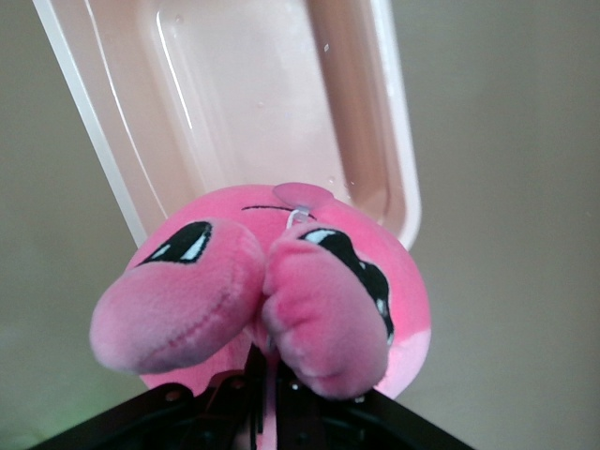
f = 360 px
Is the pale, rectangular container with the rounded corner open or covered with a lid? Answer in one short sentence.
It is open, with no lid on it.
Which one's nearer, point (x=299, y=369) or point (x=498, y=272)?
I'd say point (x=299, y=369).
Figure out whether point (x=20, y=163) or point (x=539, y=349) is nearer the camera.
Point (x=20, y=163) is closer.
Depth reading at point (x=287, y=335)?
Depth: 11.0 cm.
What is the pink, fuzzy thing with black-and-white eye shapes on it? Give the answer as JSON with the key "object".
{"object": "plush toy"}
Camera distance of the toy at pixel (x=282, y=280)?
I'd estimate 11.8 cm.
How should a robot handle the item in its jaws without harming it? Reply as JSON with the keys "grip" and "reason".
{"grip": "gentle but secure", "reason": "it is soft and squashes easily"}
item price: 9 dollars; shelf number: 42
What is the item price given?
9 dollars
